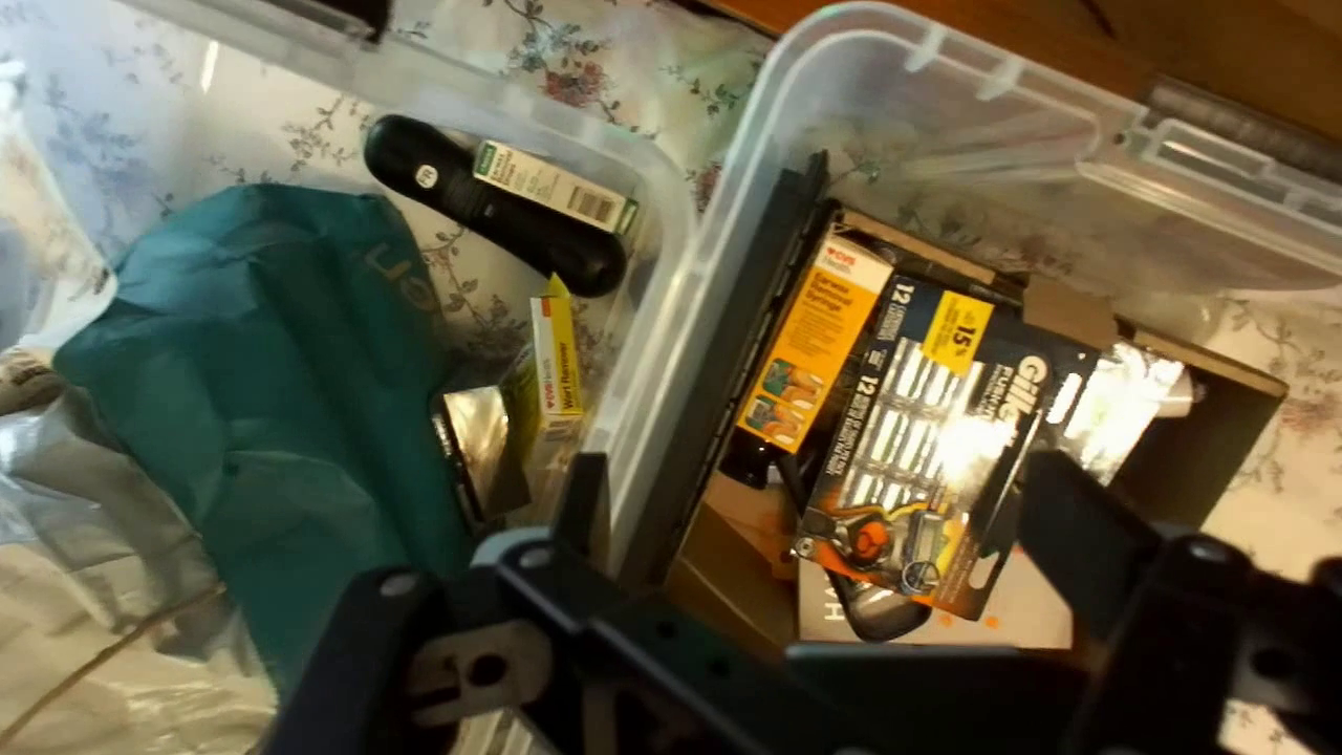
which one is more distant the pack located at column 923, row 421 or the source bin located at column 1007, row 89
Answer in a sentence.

Measured from the camera, the farther of the pack located at column 923, row 421 and the source bin located at column 1007, row 89 is the pack.

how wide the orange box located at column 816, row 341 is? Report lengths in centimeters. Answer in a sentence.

Width-wise, the orange box located at column 816, row 341 comes in at 4.6 cm.

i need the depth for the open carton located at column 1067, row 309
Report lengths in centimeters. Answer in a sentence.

The z-distance from the camera to the open carton located at column 1067, row 309 is 43.3 cm.

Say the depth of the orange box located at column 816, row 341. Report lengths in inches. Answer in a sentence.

From the viewpoint of this photo, the orange box located at column 816, row 341 is 18.3 in away.

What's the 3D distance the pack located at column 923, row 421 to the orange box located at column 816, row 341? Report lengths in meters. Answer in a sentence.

Measured point to point, the pack located at column 923, row 421 and the orange box located at column 816, row 341 are 0.092 m apart.

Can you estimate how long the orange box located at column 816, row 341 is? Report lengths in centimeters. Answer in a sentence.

End to end, the orange box located at column 816, row 341 spans about 13.3 cm.

